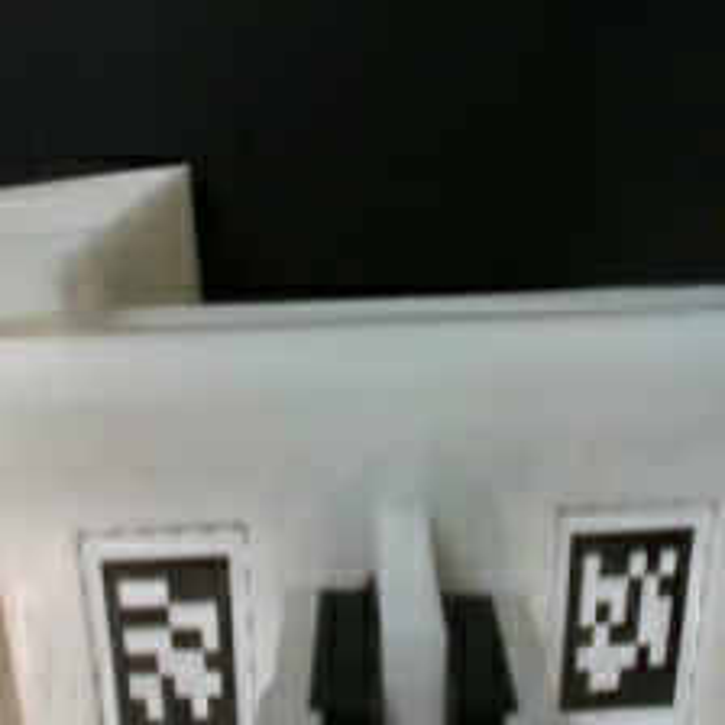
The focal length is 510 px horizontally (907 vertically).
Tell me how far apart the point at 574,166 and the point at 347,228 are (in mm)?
57

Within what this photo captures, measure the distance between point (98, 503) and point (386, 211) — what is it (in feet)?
0.263

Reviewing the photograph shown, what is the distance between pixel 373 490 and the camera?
0.070m

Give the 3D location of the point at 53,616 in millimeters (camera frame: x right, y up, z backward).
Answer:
(-44, -20, -72)

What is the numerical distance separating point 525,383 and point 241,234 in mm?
84

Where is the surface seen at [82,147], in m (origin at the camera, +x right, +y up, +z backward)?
(-0.070, 0.029, -0.127)

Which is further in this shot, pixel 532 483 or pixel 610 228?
pixel 610 228

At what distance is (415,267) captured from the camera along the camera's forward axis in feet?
0.434

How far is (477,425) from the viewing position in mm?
69

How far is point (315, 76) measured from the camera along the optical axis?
0.124 m

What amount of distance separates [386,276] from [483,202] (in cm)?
2.7

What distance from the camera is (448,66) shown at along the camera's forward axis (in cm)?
12.4

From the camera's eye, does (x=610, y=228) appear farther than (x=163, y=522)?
Yes

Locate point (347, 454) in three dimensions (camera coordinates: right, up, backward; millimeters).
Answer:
(-3, -7, -69)

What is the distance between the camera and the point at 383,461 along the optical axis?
0.070 meters

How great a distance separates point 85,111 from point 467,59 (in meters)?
0.093

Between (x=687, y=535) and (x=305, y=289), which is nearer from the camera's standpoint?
(x=687, y=535)

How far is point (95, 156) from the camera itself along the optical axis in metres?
0.127

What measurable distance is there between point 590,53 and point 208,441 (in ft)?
0.344

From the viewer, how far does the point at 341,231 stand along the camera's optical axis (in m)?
0.131

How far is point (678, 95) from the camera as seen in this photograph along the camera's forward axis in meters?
0.125
